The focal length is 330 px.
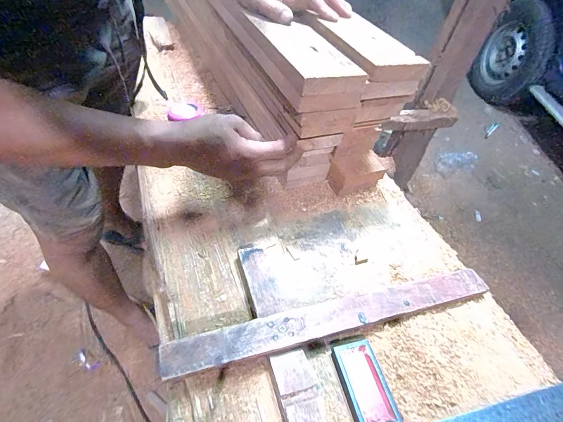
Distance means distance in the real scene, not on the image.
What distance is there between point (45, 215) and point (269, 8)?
1.490 ft

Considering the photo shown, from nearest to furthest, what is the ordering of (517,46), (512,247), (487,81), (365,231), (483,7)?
1. (365,231)
2. (483,7)
3. (512,247)
4. (517,46)
5. (487,81)

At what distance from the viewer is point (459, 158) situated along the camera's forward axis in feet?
6.33

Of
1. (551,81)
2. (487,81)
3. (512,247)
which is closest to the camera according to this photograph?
(512,247)

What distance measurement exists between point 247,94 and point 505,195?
1838 mm

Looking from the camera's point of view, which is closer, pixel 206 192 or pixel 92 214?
pixel 206 192

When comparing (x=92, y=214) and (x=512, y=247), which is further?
(x=512, y=247)

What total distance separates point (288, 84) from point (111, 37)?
0.32 m

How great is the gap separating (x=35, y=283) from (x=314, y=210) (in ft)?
3.26

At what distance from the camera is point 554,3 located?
184.3 centimetres

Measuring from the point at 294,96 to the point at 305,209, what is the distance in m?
0.18

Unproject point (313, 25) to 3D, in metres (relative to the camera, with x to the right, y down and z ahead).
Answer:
(0.043, -0.254, 0.450)

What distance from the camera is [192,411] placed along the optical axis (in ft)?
1.03

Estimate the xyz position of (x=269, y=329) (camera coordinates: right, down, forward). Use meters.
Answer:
(-0.013, 0.123, 0.339)

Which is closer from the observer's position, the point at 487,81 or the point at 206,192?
the point at 206,192

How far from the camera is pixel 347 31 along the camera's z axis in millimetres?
457

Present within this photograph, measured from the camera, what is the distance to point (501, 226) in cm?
169.8

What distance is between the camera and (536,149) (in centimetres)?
207.7

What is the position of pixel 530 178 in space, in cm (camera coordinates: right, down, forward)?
(146.0, -19.2, 193.6)

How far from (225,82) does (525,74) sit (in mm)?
2249

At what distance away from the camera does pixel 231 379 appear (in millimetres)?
330

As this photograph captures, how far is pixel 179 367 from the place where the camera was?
29.9 centimetres

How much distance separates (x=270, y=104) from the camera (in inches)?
18.91
